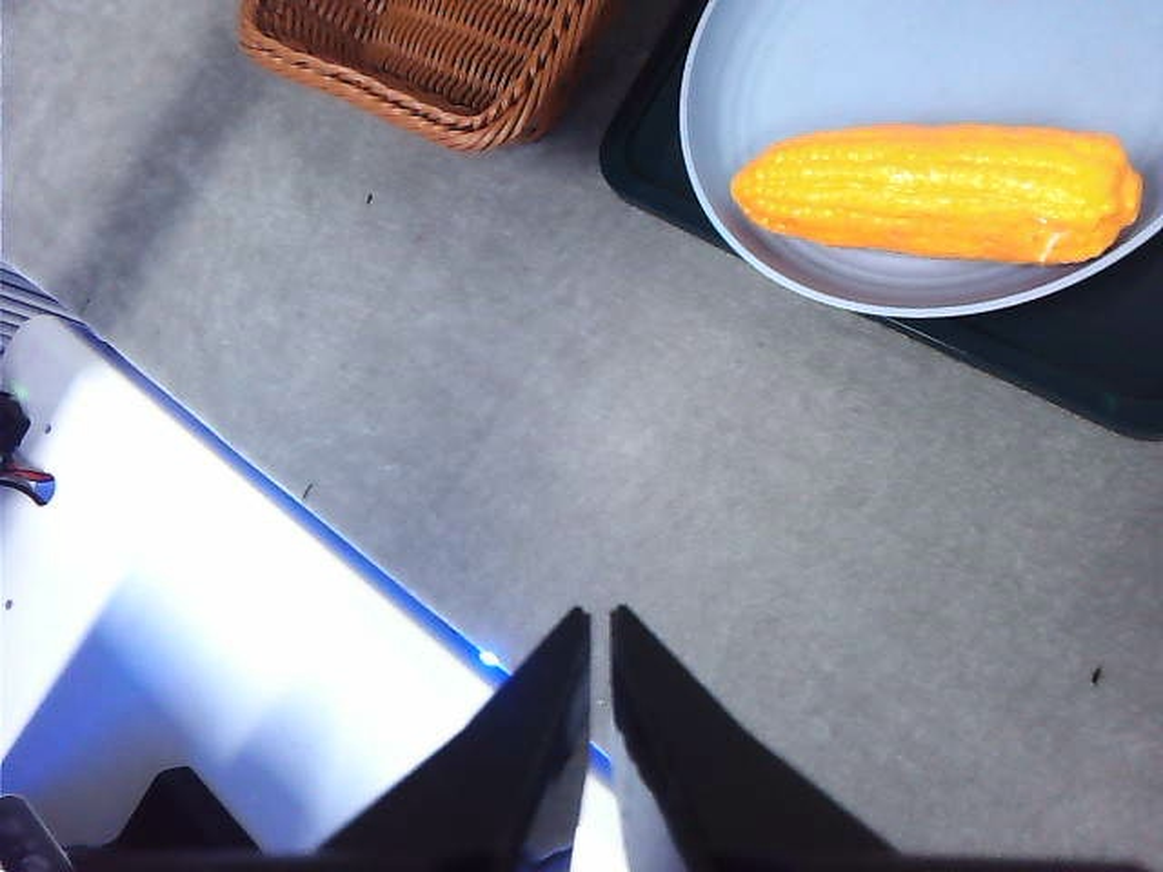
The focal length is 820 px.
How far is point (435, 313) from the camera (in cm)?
41.0
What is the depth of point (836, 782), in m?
0.298
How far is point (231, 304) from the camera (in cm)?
46.6
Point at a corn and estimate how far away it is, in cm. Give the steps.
Location: (984, 191)
Edges: (933, 254), (940, 125)
Apparent span = sqrt((940 - 933)^2 + (254 - 125)^2) = 129 px
Physical span: about 4.5 cm
Distance from the camera = focal length * physical span / apparent span = 820 * 4.5 / 129 = 28.6 cm
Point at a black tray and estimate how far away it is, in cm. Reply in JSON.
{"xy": [1083, 346], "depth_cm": 29.3}
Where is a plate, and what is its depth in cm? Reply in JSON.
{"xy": [776, 68], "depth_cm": 35.8}
